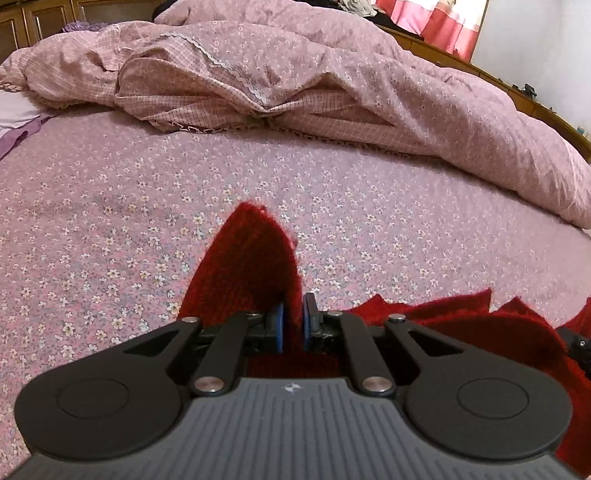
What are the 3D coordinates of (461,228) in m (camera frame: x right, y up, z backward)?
(0.247, 0.016, -0.371)

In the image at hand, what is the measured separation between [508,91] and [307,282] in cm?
243.4

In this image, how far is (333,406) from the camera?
5.4 cm

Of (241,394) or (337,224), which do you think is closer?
(241,394)

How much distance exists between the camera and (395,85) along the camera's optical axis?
413 mm

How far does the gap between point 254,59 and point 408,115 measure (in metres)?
0.284

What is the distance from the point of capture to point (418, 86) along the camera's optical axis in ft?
1.333

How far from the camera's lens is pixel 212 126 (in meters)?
0.427

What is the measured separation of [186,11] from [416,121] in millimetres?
867

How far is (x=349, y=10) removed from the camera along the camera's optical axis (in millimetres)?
1615

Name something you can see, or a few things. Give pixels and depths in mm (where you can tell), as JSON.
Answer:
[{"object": "small red knitted garment", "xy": [252, 276]}, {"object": "pink floral bedsheet", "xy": [123, 208], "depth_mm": 270}, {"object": "pink checked quilt", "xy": [332, 82], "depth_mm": 389}]

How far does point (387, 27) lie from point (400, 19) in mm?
293

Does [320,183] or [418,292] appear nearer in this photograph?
[418,292]

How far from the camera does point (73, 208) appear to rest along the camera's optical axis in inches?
9.88

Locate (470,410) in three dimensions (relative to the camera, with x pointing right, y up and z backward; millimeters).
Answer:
(38, -38, -45)

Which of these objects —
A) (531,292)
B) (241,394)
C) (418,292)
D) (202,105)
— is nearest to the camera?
(241,394)

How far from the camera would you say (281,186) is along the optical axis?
355 mm

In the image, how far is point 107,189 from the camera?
0.285 metres
